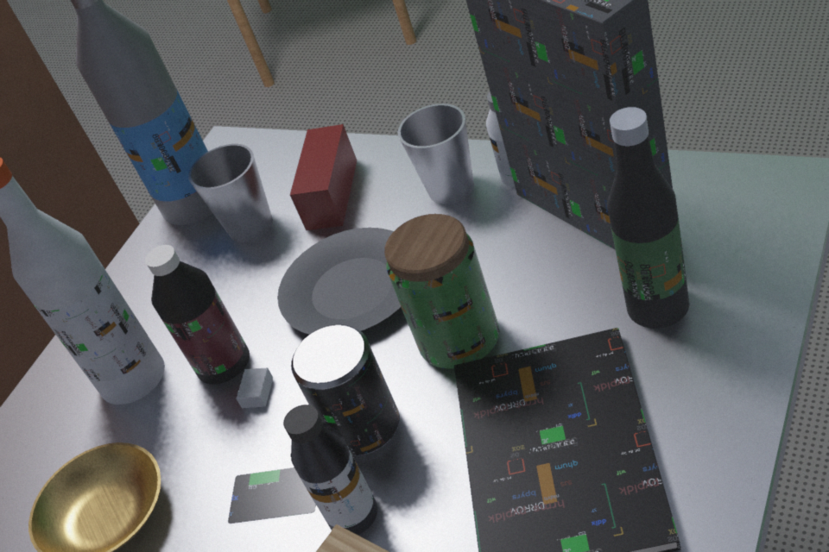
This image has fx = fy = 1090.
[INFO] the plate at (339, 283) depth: 3.9 ft
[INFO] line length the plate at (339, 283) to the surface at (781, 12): 5.4 ft
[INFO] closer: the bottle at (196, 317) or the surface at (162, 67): the bottle at (196, 317)
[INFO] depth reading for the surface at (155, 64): 4.0 ft
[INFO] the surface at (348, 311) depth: 3.8 ft
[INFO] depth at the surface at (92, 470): 3.6 ft
